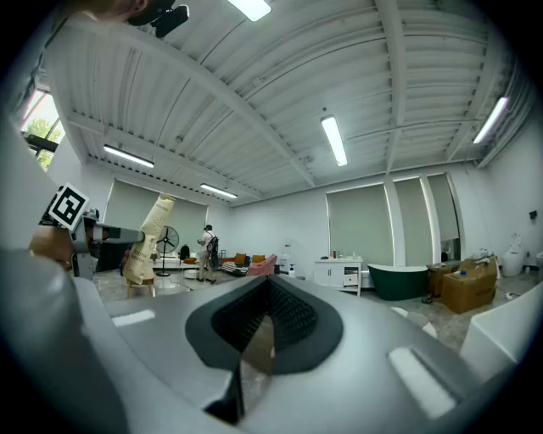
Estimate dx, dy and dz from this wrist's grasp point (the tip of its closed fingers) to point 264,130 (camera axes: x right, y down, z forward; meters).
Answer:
(-0.076, -1.256, 1.534)

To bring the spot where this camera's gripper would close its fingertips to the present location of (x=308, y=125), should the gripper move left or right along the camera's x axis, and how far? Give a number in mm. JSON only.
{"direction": "right", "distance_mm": 591}

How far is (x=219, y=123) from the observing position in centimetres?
164.6

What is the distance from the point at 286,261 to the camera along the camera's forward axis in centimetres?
316.0

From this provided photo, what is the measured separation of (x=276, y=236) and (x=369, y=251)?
2541 millimetres

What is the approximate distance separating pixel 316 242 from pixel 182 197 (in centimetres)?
448.8

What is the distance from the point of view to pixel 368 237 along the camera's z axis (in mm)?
2532

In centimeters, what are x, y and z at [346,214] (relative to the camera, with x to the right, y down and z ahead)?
(192.2, -0.6, 295.3)

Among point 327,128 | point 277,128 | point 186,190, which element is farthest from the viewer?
point 186,190

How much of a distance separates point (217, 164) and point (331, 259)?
3312mm

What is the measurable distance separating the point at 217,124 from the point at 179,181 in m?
2.791

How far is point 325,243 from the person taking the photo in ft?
9.966

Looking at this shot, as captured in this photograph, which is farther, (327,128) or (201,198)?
(201,198)

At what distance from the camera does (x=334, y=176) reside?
10.003 feet

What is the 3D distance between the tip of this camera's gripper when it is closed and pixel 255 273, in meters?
2.848

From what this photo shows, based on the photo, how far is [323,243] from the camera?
3064 millimetres

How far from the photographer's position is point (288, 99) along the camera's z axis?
1308 millimetres

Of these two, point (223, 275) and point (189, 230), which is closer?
point (223, 275)

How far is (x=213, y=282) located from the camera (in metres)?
2.867

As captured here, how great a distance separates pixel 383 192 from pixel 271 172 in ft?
9.387

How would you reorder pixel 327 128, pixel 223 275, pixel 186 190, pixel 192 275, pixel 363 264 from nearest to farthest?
pixel 327 128 < pixel 363 264 < pixel 192 275 < pixel 223 275 < pixel 186 190

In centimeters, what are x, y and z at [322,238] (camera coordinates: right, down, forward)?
(134.2, 62.1, 310.6)

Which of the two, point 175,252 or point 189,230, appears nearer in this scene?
point 175,252

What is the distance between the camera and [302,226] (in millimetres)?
3490

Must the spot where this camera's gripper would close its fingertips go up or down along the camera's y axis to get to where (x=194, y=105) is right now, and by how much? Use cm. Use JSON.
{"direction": "up", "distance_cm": 154.0}

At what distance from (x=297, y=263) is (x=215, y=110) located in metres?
3.663

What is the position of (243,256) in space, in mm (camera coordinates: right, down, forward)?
(-904, 1456, 4260)
